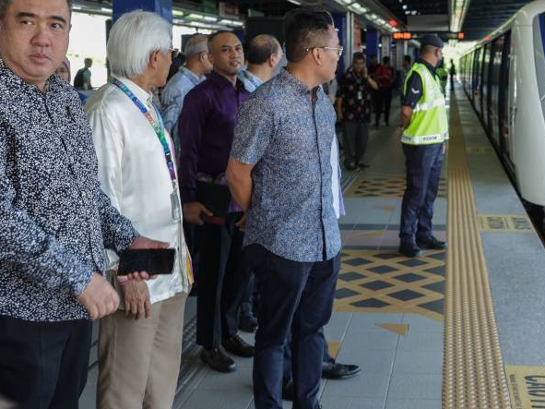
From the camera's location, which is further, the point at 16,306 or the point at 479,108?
the point at 479,108

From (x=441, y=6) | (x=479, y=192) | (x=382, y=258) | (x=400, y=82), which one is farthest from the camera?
(x=441, y=6)

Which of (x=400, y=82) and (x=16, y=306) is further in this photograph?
(x=400, y=82)

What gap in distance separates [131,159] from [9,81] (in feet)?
2.50

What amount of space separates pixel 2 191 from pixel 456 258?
4.91m

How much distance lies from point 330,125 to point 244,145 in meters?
0.44

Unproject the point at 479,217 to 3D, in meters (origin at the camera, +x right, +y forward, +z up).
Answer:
(2.14, 7.93, -0.14)

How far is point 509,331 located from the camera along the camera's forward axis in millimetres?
4575

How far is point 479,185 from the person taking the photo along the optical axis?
9.97 metres

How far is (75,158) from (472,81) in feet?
82.0

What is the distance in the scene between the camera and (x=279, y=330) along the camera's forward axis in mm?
3208

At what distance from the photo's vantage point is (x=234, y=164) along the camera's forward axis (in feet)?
10.3

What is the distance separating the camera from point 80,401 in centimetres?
388

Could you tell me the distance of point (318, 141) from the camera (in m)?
3.18

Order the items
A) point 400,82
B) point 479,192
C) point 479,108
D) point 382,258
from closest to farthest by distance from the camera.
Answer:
point 382,258, point 479,192, point 479,108, point 400,82

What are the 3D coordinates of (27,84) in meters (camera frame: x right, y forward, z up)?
(-0.65, 2.08, 0.32)

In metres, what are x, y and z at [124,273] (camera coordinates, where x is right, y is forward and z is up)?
(-0.46, 2.48, -0.22)

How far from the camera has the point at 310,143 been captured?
313cm

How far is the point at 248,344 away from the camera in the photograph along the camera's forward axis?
14.6ft

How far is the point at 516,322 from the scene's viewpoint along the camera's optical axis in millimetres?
4737

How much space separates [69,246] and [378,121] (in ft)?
56.5

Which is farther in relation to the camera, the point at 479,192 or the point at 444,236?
the point at 479,192

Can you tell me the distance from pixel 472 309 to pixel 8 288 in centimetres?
361
